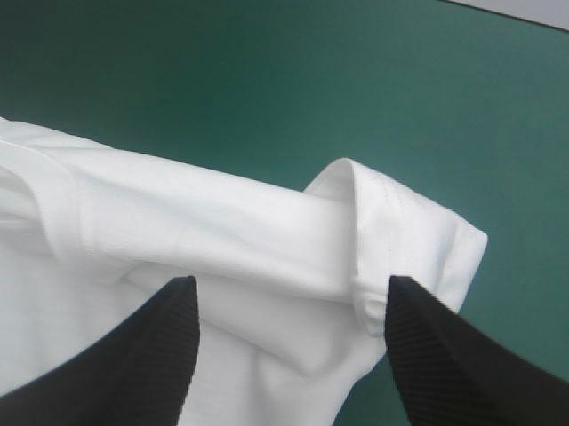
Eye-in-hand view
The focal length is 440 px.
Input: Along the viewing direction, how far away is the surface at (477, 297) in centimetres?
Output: 23.6 cm.
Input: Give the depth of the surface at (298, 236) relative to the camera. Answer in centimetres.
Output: 21.0 cm.
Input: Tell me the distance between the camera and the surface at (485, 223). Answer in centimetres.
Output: 24.8 cm.
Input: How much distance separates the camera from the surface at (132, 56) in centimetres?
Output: 29.8 cm.
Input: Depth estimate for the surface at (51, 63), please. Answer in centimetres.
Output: 30.0 cm.
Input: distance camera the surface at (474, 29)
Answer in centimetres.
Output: 28.8 cm.
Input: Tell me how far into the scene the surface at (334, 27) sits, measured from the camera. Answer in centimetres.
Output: 29.6 cm.
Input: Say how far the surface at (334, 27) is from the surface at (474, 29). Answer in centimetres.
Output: 9.0 cm.
